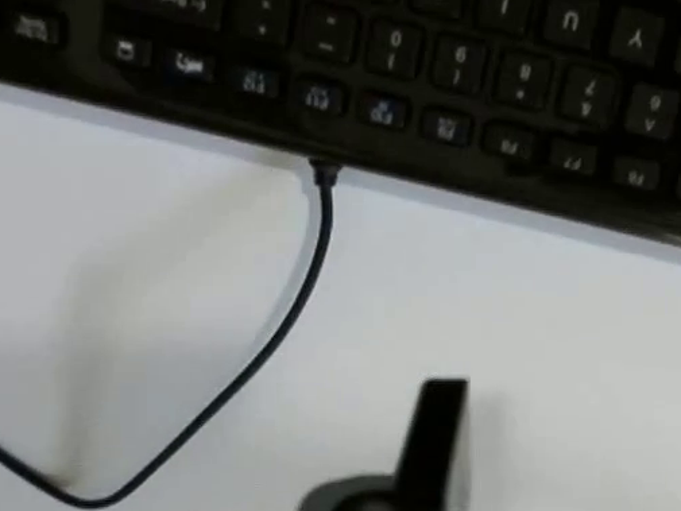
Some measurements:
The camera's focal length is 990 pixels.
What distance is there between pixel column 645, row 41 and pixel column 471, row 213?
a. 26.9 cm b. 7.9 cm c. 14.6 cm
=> b
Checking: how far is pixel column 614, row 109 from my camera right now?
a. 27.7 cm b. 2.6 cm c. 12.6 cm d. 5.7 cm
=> a
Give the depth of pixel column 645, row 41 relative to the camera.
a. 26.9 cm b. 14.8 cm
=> a
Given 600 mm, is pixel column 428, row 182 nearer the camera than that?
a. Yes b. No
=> a
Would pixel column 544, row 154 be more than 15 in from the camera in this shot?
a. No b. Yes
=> a
